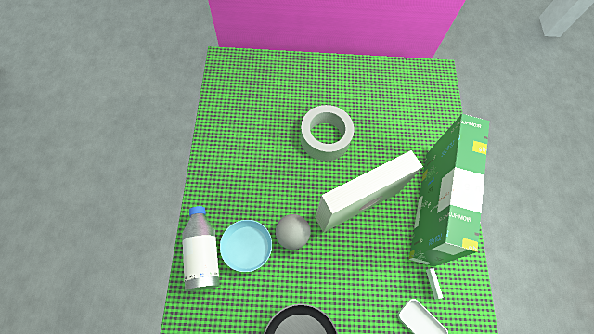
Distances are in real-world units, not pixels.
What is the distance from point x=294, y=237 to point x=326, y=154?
19.3 centimetres.
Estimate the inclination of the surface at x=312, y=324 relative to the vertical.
89 degrees.
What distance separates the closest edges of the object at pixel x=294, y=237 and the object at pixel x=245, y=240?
1.0 centimetres.
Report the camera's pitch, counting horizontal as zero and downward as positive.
67 degrees.
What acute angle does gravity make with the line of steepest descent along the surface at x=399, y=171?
89 degrees.
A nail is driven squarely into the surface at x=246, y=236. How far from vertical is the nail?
0 degrees.
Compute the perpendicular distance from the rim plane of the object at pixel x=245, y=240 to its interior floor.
2.4 centimetres.
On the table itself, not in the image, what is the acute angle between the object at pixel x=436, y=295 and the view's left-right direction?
80 degrees.
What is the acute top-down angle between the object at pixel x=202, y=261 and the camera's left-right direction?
80 degrees.
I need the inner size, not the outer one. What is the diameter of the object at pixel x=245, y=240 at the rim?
9.6 centimetres.
